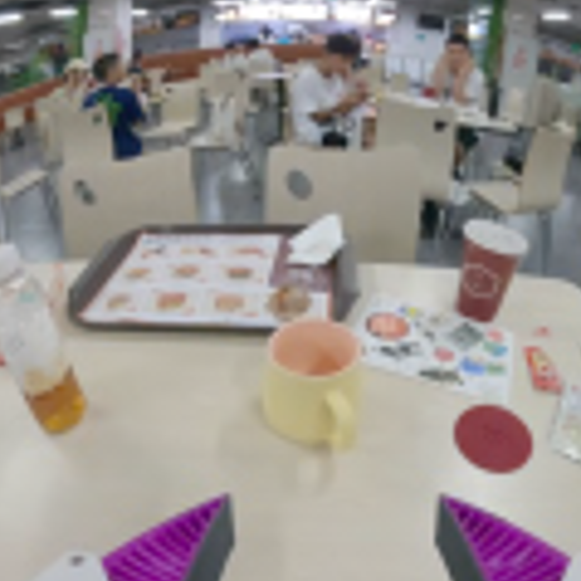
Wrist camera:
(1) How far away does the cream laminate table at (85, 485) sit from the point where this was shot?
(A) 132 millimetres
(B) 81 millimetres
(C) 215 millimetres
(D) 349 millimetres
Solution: (D) 349 millimetres
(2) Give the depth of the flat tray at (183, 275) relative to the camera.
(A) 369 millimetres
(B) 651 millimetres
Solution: (B) 651 millimetres
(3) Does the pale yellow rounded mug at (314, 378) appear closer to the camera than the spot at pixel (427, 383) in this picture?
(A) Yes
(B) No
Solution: (A) Yes
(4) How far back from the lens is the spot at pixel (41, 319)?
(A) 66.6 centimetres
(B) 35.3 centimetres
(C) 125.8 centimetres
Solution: (B) 35.3 centimetres
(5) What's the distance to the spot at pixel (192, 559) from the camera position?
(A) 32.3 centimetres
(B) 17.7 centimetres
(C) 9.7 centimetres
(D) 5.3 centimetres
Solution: (C) 9.7 centimetres
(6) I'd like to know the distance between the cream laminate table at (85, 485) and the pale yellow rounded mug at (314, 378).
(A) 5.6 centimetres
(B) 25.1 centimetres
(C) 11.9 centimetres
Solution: (B) 25.1 centimetres
